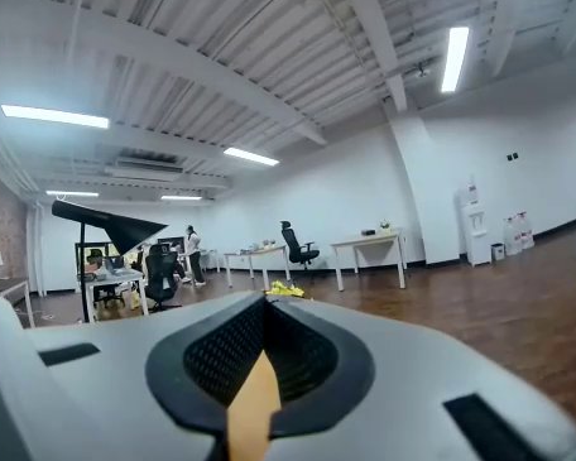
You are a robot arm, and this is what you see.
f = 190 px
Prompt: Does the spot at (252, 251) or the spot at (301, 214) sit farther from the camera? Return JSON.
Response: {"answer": "spot at (301, 214)"}

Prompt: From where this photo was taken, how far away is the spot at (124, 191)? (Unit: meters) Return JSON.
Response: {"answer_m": 3.87}

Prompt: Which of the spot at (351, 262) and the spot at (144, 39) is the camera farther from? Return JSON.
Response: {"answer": "spot at (351, 262)"}

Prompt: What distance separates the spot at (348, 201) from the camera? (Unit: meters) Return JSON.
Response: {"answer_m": 3.64}

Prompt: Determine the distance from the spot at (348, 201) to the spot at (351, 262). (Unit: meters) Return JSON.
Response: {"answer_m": 1.18}

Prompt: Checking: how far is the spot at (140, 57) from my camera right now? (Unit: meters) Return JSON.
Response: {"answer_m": 0.94}

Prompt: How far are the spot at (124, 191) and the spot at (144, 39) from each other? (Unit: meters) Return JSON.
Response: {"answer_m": 4.36}

